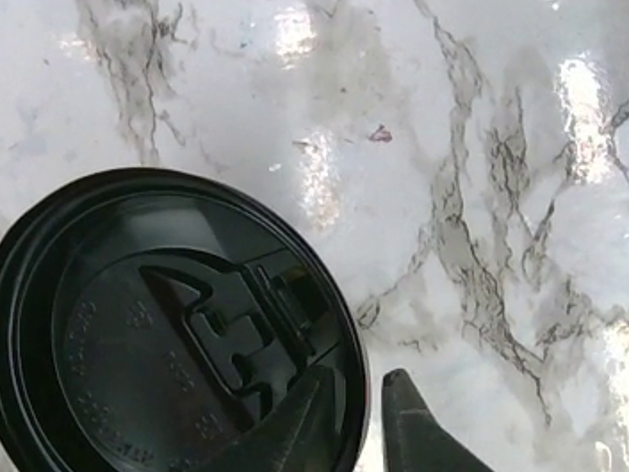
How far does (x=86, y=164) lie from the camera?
29.1cm

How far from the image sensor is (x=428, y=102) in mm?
269

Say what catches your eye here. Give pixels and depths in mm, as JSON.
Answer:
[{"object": "round black plastic lid", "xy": [134, 335], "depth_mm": 159}]

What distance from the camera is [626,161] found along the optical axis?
25.4cm

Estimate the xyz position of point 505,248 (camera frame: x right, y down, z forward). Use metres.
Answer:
(0.072, 0.005, 0.260)

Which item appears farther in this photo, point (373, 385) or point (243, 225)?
point (373, 385)

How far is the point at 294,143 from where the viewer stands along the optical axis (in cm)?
27.7

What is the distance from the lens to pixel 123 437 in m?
0.163

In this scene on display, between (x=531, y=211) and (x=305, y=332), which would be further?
(x=531, y=211)

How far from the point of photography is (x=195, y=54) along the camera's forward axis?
0.939ft

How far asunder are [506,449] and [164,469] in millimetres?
145

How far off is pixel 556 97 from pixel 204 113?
136 millimetres

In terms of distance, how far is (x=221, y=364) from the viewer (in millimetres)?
156

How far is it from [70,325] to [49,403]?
0.020 m

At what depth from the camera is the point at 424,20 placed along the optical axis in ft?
0.890

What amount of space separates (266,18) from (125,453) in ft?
0.594

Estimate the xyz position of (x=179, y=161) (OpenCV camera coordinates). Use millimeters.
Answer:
(-52, -29, 285)
